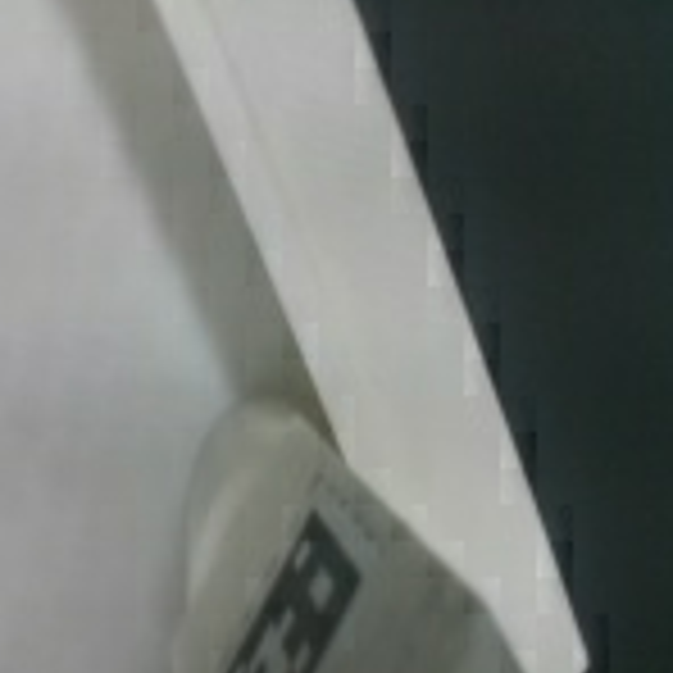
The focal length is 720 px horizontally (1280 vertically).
what is distance of the point at (325, 125) to the camera
Report lengths in centimeters. No need to be exact. Leave out the unit.
13
what is distance of the point at (184, 443) to the camera
Report lengths in centimeters. No need to be exact. Leave out the unit.
15
what is distance of the point at (661, 552) to the camera
Report lengths in centimeters. No need to be exact. Leave out the unit.
18
what is distance of the point at (343, 579) to the camera
Report lengths in centimeters. No need to be exact. Leave out the unit.
9
what is distance of the point at (329, 197) to the camera
Report lengths in centimeters. No need to be exact. Leave out the unit.
13
what is distance of the point at (538, 247) to the camera
Report lengths in centimeters. No need to be exact. Leave out the unit.
17
What is the depth value of the point at (443, 502) in centimeters? No need to be exact. Leave out the unit.
14
Judging from the image, how far is the point at (343, 579) from the point at (443, 502) in centimeters? No need to be exact. Leave out the unit.
5
